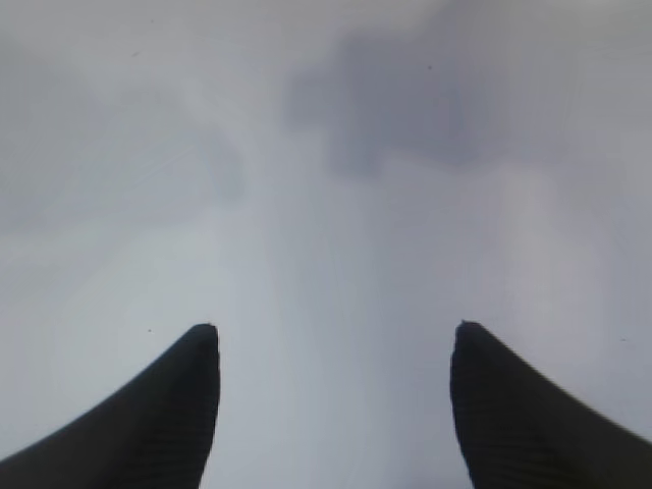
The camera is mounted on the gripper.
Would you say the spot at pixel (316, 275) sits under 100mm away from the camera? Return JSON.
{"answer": false}
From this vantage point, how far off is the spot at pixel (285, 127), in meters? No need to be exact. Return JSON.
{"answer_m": 0.22}
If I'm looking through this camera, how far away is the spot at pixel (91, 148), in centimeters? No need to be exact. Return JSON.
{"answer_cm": 22}
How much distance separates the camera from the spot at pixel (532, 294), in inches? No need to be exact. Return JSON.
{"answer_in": 10}
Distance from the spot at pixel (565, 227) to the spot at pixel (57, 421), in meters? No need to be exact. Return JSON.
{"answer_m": 0.26}
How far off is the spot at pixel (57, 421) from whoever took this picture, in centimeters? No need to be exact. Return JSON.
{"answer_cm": 23}
